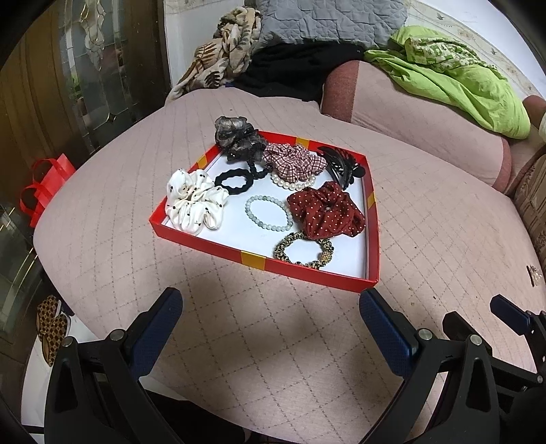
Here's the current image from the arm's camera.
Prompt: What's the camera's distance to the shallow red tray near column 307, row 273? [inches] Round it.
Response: 8 in

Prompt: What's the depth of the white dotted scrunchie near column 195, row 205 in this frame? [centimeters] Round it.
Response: 23 cm

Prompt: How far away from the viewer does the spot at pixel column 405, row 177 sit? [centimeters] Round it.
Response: 37 cm

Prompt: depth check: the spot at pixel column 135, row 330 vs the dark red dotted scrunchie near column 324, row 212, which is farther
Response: the dark red dotted scrunchie near column 324, row 212

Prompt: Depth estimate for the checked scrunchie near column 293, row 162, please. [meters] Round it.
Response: 0.30 m

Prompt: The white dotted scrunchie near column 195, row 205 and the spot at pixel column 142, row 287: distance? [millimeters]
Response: 114 mm

